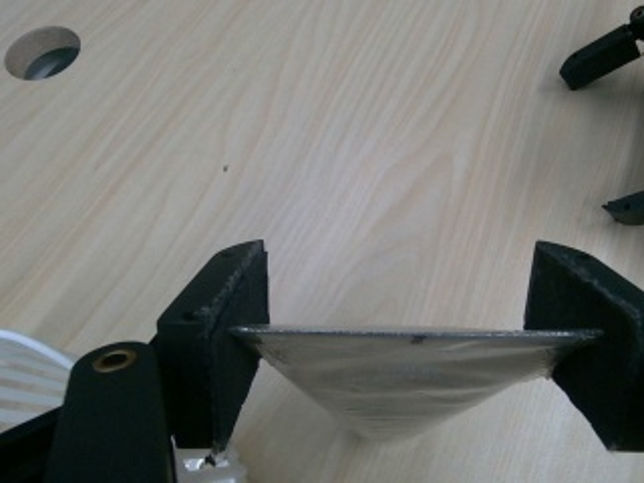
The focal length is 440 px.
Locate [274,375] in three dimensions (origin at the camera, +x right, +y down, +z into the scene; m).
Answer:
(-0.022, 0.064, 0.212)

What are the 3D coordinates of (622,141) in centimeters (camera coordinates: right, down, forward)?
(18.2, -6.0, 24.8)

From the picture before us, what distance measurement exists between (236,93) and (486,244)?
18.2cm

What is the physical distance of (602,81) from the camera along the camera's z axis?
26.7cm

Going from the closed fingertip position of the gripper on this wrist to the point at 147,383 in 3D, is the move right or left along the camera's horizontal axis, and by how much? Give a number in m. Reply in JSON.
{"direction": "left", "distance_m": 0.044}

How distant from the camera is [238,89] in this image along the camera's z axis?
28.7 cm

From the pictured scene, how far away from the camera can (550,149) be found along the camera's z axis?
0.820ft

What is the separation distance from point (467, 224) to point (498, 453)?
11.5 centimetres

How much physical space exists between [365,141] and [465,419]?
0.532 feet

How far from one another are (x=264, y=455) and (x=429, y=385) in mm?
149

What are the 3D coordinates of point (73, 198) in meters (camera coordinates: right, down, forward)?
(-0.142, -0.025, 0.264)

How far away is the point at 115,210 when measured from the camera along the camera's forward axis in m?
0.26

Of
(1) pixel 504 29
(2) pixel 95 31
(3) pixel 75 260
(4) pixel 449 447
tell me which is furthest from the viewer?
(2) pixel 95 31

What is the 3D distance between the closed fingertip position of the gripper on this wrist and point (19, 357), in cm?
11.5

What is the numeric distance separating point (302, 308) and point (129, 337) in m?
0.09

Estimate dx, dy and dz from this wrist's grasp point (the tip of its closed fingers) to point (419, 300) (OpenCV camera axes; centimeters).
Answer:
(3.0, 2.3, 10.8)

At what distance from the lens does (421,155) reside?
256 millimetres

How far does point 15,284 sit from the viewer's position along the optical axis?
0.24 m

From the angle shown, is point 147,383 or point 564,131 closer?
point 147,383

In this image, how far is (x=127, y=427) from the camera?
0.06 meters

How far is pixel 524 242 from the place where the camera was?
0.23m

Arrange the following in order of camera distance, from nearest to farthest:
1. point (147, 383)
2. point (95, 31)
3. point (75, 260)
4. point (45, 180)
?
point (147, 383), point (75, 260), point (45, 180), point (95, 31)

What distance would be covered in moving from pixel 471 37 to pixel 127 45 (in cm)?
23.7

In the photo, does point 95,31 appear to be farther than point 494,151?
Yes

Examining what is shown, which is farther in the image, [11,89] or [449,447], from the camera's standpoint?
[11,89]

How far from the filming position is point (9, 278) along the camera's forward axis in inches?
9.70

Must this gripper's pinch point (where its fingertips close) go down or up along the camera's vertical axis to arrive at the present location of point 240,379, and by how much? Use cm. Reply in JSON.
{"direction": "down", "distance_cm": 1.8}
